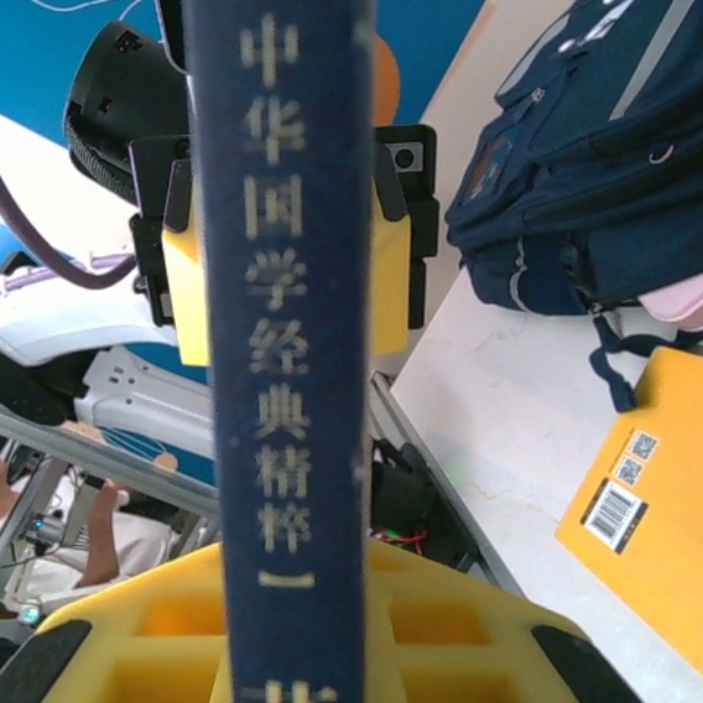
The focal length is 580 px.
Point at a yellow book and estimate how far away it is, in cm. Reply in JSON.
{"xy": [668, 519], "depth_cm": 30.9}
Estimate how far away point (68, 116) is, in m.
0.242
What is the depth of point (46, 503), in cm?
94.9
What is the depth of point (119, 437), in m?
0.775
